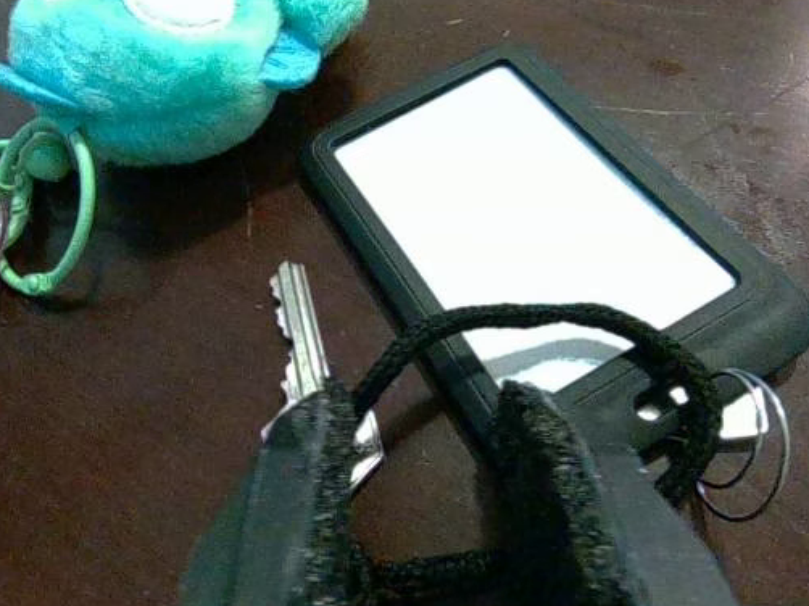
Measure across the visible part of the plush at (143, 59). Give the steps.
Physical size ≈ 6.9 cm
Opposite edges: (8, 59), (321, 59)
Apparent size = 321 − 8 = 313 px
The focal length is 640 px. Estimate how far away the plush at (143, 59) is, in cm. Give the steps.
Distance = focal length × physical size / apparent size = 640 × 6.9 / 313 = 14.1 cm
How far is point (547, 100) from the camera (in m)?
0.157
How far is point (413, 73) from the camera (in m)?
0.175
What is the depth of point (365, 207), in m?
0.145
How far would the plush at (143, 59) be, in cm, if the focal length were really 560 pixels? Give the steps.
Distance = focal length × physical size / apparent size = 560 × 6.9 / 313 = 12.3 cm
